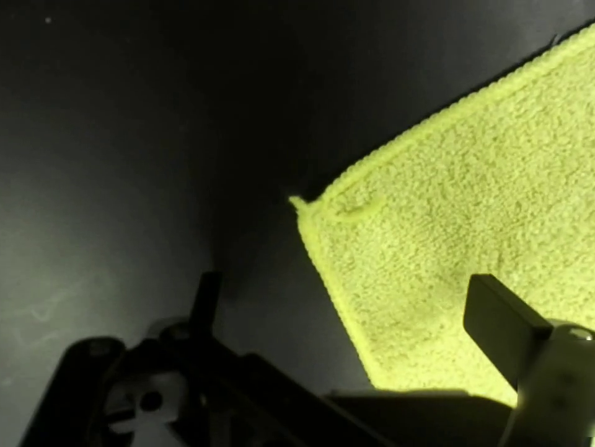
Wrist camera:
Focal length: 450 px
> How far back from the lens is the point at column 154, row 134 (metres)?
That's 0.144 metres.
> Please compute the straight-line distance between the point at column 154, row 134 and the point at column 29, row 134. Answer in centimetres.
My estimate is 4.0 centimetres.
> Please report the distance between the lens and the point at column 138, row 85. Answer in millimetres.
About 139 millimetres.
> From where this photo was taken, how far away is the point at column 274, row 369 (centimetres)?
9.5 centimetres.
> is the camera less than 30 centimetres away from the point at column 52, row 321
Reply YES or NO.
YES
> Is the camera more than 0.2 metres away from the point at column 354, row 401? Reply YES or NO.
NO
